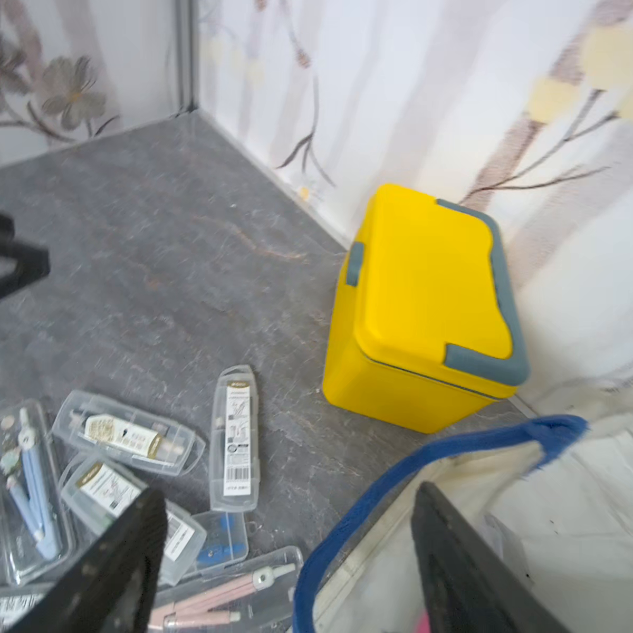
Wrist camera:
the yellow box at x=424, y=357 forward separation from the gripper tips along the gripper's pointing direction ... 194 millimetres
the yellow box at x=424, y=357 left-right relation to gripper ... right
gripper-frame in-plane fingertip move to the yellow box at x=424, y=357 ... right by 120 millimetres and down by 84 millimetres
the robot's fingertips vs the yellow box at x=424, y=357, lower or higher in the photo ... lower
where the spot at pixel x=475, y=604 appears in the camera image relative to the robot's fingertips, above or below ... below
